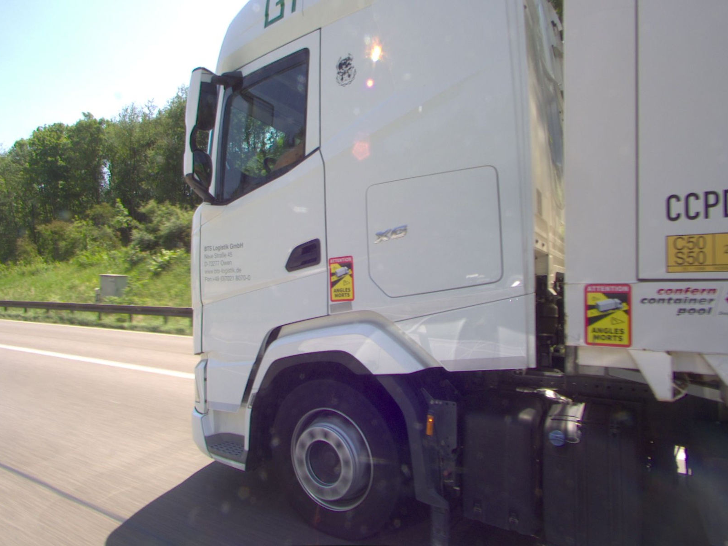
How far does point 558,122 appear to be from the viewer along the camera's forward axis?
2.06 m

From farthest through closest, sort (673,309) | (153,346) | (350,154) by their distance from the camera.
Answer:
1. (153,346)
2. (350,154)
3. (673,309)

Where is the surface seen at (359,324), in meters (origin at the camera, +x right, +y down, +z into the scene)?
(-0.03, 0.28, 2.51)

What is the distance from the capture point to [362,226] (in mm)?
2526

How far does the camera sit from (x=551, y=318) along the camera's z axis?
2.07m

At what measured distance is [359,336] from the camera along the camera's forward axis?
2.61 meters

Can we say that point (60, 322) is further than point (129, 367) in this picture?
Yes

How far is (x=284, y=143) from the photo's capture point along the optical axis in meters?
2.70

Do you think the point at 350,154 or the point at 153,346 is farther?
the point at 153,346

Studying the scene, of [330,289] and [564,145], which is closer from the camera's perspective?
[564,145]

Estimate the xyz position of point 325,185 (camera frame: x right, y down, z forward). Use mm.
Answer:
(-236, -502, 2673)

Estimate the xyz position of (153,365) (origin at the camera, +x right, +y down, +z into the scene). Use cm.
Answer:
(-388, 163, 800)

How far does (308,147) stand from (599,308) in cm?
169

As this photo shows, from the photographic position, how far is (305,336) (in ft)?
8.88

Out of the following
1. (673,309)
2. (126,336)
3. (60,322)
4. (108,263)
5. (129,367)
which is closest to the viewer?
(673,309)

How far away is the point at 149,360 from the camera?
27.9ft

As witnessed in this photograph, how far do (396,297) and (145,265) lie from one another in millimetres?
22803

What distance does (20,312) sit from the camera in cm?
1915

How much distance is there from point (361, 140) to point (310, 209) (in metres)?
0.50

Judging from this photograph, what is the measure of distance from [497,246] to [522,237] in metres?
0.12

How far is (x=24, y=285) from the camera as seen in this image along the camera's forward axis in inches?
997

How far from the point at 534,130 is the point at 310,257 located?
4.50 feet

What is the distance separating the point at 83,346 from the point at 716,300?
11947 millimetres
